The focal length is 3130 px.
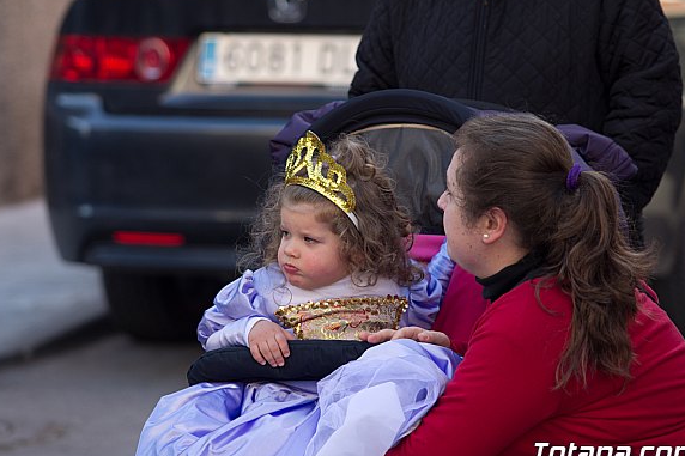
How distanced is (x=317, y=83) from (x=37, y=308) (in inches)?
133

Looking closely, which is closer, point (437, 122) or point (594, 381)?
point (594, 381)

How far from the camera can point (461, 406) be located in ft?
16.8

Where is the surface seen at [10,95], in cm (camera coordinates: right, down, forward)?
(-220, -88, 2069)

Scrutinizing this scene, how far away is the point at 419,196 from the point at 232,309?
0.64 m

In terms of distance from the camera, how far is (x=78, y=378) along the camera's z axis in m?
12.0

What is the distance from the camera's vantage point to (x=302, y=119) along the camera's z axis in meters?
6.90

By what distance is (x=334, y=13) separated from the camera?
11.2m

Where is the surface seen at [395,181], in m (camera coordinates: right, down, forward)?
(0.11, -0.10, 6.53)

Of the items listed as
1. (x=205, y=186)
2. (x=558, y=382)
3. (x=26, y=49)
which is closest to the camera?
(x=558, y=382)

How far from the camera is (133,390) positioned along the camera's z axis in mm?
11498

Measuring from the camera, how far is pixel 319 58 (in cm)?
1124

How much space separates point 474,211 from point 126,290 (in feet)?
23.4

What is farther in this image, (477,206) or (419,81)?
(419,81)

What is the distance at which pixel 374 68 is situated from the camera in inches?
301

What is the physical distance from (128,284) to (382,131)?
587 cm

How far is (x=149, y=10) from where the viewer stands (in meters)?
11.4

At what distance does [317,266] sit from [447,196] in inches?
24.6

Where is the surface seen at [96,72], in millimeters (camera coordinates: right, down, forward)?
(-905, -572, 11496)

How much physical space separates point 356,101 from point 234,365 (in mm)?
943

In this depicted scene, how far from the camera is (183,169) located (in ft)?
36.6

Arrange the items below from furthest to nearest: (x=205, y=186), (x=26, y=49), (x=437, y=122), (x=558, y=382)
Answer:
(x=26, y=49), (x=205, y=186), (x=437, y=122), (x=558, y=382)

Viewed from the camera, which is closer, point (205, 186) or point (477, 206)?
point (477, 206)
